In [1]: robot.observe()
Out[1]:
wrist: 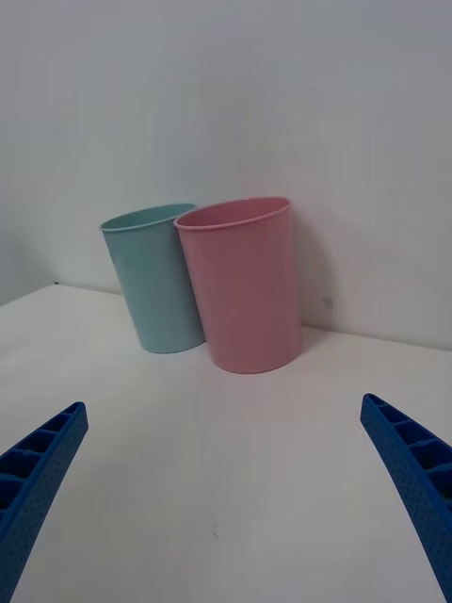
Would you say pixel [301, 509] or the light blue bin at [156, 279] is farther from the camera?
It would be the light blue bin at [156, 279].

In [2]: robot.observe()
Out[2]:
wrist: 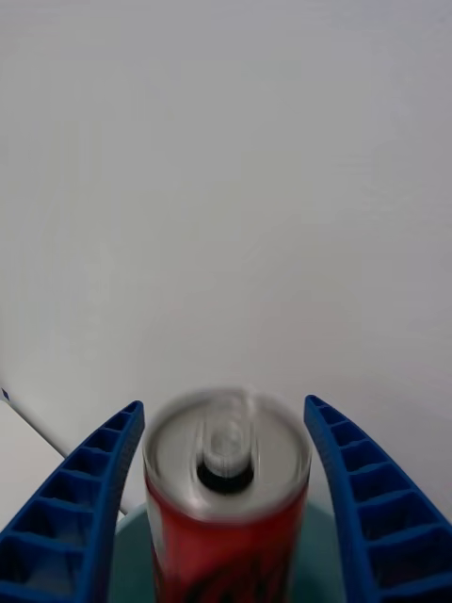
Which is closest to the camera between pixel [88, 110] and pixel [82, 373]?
Closer: pixel [88, 110]

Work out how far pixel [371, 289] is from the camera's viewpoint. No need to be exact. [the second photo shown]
Looks like 7 inches.

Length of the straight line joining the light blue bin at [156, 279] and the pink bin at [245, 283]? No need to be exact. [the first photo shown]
Somewhere around 6 inches.

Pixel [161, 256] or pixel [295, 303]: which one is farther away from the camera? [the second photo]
pixel [161, 256]

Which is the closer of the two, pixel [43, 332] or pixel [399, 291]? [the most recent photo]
That would be pixel [399, 291].

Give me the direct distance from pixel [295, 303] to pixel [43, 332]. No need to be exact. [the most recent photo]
approx 15 inches

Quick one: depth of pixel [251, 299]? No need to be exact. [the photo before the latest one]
19 inches, roughly.

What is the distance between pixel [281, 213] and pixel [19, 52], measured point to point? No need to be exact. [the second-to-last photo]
My estimate is 29 inches.

